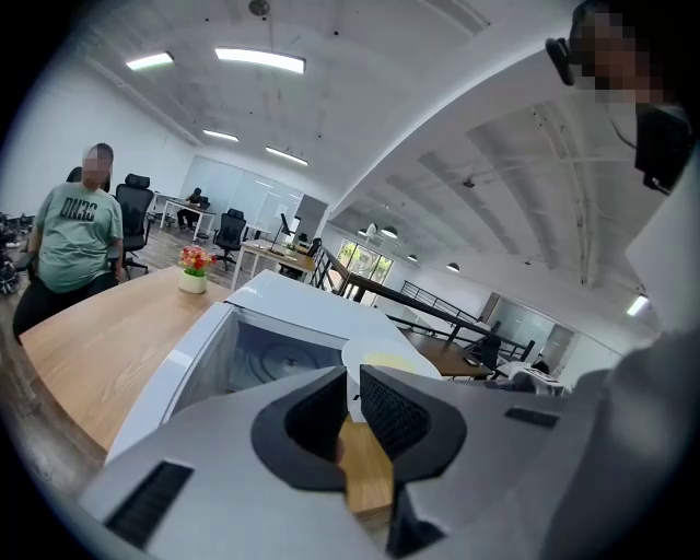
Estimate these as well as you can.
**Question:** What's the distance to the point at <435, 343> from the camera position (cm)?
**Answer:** approx. 145.6 cm

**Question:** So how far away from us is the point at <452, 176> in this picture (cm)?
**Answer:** approx. 266.6 cm

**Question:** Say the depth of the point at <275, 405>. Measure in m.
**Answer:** approx. 0.056 m

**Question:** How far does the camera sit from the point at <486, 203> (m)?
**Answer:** approx. 2.778 m

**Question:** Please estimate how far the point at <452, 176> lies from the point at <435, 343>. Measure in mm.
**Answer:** approx. 3208 mm

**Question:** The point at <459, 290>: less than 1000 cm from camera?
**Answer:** yes

